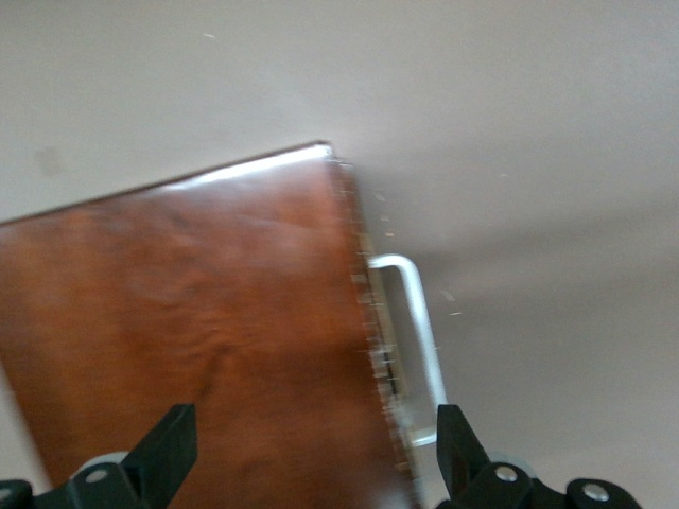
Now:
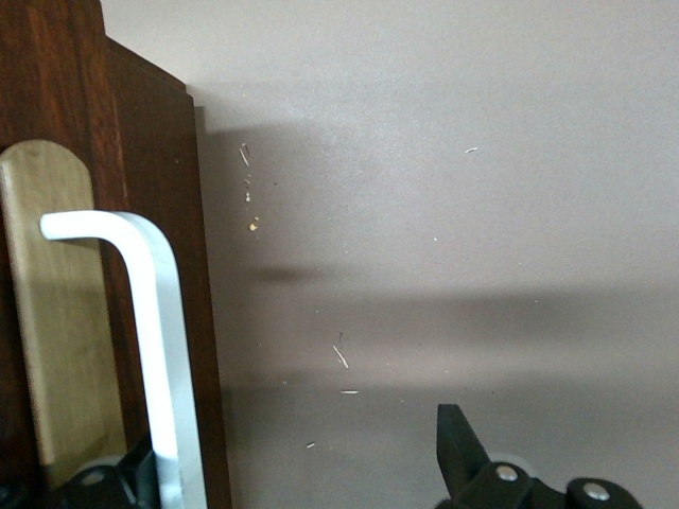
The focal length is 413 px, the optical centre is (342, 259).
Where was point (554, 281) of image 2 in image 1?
[550, 235]
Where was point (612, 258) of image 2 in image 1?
[576, 218]
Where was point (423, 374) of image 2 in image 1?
[491, 295]
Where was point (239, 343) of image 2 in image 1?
[387, 299]
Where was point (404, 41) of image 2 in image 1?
[461, 122]
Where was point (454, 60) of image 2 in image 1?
[488, 130]
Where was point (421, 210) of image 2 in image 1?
[480, 209]
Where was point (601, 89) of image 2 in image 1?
[561, 137]
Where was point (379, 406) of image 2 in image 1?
[470, 317]
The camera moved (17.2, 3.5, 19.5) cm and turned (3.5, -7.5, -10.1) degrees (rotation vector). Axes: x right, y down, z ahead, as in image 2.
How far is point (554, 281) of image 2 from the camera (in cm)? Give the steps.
Same point in image 1: (550, 235)
Lens distortion: small
Without the rotation = (550, 235) rotated by (-3.5, 7.5, 10.1) degrees = (622, 304)
Disparity in x = 622 - 554 = 68 px
Pixels from centre = 622 - 342 = 280 px
Depth = (focal length · move right - pixels from centre · move ahead) / disparity = (413 · 17.2 - 280 · 19.5) / 68 = (7103.6 - 5460) / 68 = 1643.6 / 68 = 24.2 cm
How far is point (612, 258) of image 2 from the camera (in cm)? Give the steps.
Same point in image 1: (576, 218)
Lens distortion: small
Without the rotation = (576, 218) rotated by (-3.5, 7.5, 10.1) degrees = (655, 291)
Disparity in x = 655 - 612 = 43 px
Pixels from centre = 655 - 342 = 313 px
Depth = (focal length · move right - pixels from centre · move ahead) / disparity = (413 · 17.2 - 313 · 19.5) / 43 = (7103.6 - 6103.5) / 43 = 1000.1 / 43 = 23.3 cm
